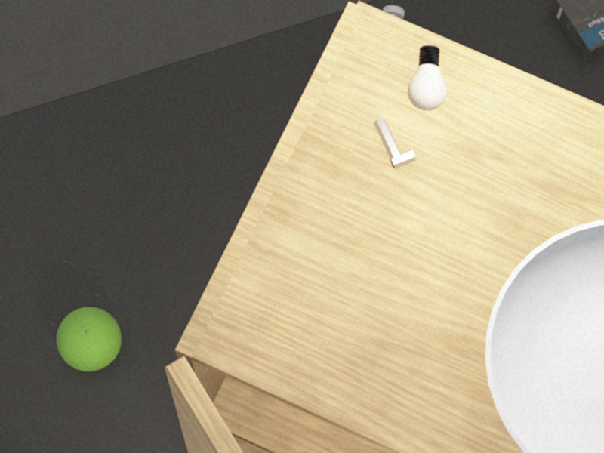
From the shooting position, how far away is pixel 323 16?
1871mm

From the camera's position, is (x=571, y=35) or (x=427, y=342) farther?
(x=571, y=35)

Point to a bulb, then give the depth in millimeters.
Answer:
(427, 81), 1146 millimeters

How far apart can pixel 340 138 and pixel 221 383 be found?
247mm

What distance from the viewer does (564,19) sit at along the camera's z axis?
185.7cm

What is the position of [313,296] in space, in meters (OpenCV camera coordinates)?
(0.007, 0.044, 1.129)

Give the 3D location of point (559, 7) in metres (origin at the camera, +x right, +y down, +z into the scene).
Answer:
(0.269, -0.228, 1.853)

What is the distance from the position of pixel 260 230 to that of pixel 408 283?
0.332 ft

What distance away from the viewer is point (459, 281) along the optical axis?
1.133 m

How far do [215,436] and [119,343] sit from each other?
639 mm

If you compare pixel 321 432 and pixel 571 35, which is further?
pixel 571 35

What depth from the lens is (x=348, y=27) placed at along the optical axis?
1.184 meters

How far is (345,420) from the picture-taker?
1.105 meters

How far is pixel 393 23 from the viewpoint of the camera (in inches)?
46.68

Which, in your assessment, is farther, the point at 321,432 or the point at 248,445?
the point at 248,445

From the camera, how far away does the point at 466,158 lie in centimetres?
115.8

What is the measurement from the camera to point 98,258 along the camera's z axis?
178.9 cm

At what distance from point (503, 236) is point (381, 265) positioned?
8.1 cm
